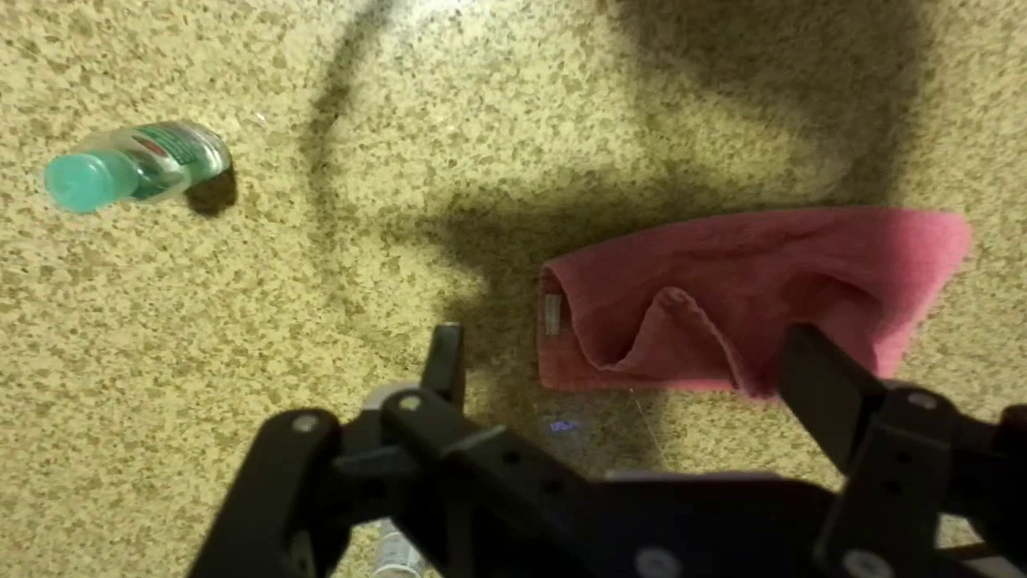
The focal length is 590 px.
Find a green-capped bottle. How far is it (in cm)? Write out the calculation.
Location: (140, 164)
Opposite edges: (129, 127), (143, 201)
Apparent size = √((143 - 129)² + (201 - 127)²) = 75 px
Physical size ≈ 3.6 cm
Depth = focal length × physical size / apparent size = 590 × 3.6 / 75 = 28.3 cm
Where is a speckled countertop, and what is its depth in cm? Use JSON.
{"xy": [201, 320], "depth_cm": 37.2}
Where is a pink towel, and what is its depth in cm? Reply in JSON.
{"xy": [751, 292], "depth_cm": 37.9}
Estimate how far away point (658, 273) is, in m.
0.374
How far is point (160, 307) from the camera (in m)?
0.369
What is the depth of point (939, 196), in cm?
38.3
